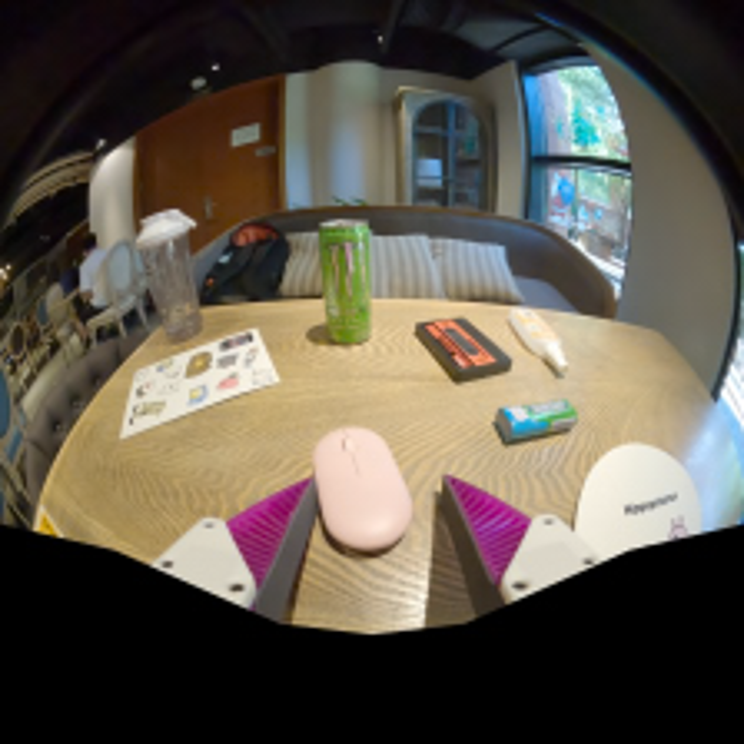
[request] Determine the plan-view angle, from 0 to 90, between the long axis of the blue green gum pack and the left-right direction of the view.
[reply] About 4 deg
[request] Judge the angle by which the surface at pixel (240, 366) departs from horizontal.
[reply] About 0 deg
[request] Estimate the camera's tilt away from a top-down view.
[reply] About 54 deg
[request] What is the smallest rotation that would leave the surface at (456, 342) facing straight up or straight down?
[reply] About 1 deg
